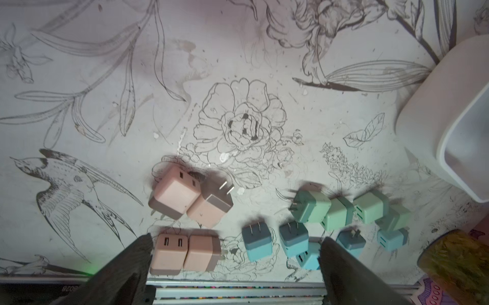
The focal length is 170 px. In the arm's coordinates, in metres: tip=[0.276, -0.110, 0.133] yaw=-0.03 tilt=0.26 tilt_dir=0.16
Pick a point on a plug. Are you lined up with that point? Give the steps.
Plug: at (213, 204)
Where the gripper would land: (210, 151)
Offset right in the image ≈ -0.003 m
Offset up in the image ≈ -0.054 m
Image right, in the arm's axes = (cos(yaw), sin(yaw)) = (cos(-0.03), sin(-0.03)) = (1.000, -0.030)
Image up, in the arm's axes = (-sin(yaw), cos(yaw)) = (0.030, 1.000)
Move = offset right × image right + offset up × image up = -0.003 × (1.000, -0.030) + (-0.054) × (0.030, 1.000) = (-0.005, -0.054) m
Goal = tip + move = (0.276, -0.110) + (-0.005, -0.054) = (0.271, -0.164) m
Distance to move = √((-0.005)² + (-0.054)²) = 0.054 m
Lined up (within 0.02 m)? 0.054 ≥ 0.02, so no
